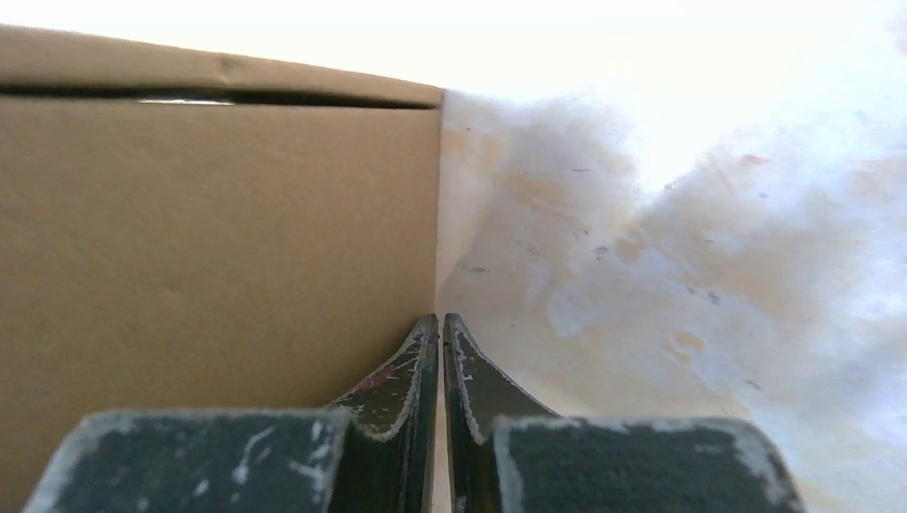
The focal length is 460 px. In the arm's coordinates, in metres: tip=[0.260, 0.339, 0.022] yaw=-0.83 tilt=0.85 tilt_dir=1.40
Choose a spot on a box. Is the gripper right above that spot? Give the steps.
Box: pixel (218, 179)
Where the gripper would land: (441, 323)
Error right in the picture ≈ 0.000 m
Error up in the picture ≈ 0.049 m
Picture right, in the arm's axes = (cos(yaw), sin(yaw)) = (cos(-0.83), sin(-0.83)) = (0.675, -0.738)
Picture up, in the arm's axes = (-sin(yaw), cos(yaw)) = (0.738, 0.675)
Move = error right * picture right + error up * picture up = 0.000 * (0.675, -0.738) + 0.049 * (0.738, 0.675) = (0.036, 0.033) m
Goal = tip + move = (0.260, 0.339) + (0.036, 0.033) = (0.296, 0.372) m
Length of the move = sqrt(0.036^2 + 0.033^2) = 0.049 m
Lined up (within 0.02 m)? 0.049 >= 0.02, so no
